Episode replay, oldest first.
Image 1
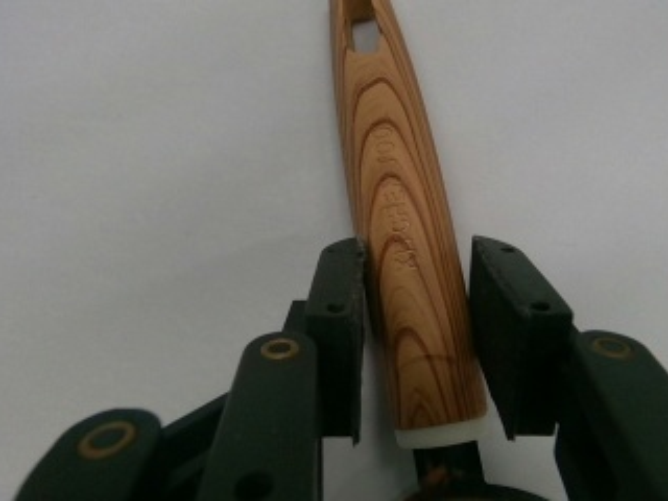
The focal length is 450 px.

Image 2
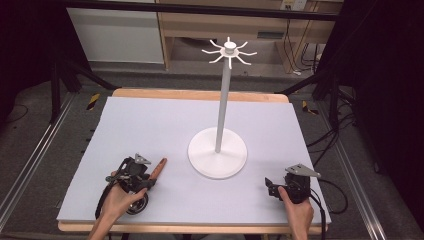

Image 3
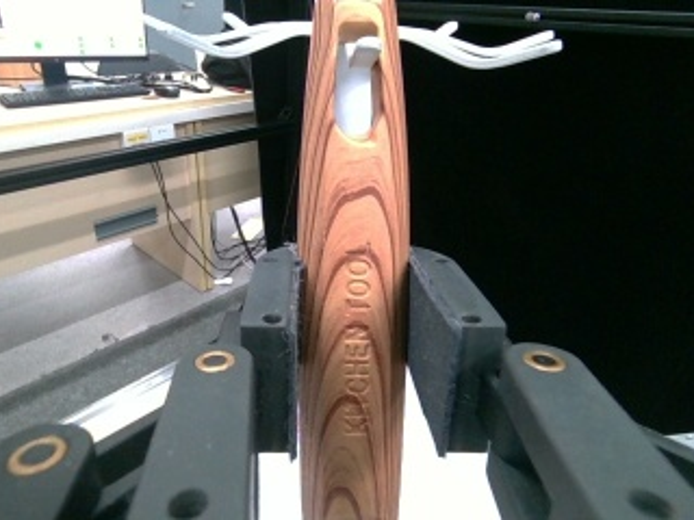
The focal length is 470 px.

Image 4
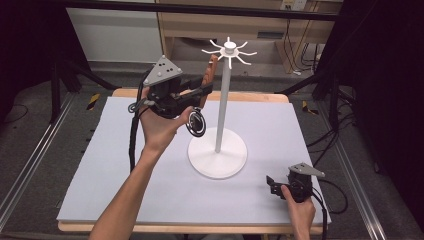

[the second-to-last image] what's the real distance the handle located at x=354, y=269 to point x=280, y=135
~135.0 centimetres

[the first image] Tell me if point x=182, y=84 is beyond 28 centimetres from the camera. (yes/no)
no

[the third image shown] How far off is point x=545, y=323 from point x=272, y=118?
Around 95.7 centimetres.

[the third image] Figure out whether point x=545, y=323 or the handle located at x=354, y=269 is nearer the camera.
The handle located at x=354, y=269, I think.

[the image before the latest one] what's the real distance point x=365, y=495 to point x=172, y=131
It's about 153.8 centimetres.

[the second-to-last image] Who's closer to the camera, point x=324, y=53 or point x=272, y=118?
That's point x=324, y=53.

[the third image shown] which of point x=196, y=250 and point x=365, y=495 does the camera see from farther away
Point x=196, y=250 sits farther back.

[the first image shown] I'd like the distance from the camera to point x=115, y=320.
About 11.5 centimetres.

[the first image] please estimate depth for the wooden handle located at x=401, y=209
Looks like 9.2 centimetres.

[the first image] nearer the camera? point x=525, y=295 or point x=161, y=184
Going with point x=525, y=295.

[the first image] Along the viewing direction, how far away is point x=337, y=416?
I'd estimate 7.6 centimetres.

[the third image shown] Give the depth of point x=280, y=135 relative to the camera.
Roughly 138.1 centimetres from the viewpoint.

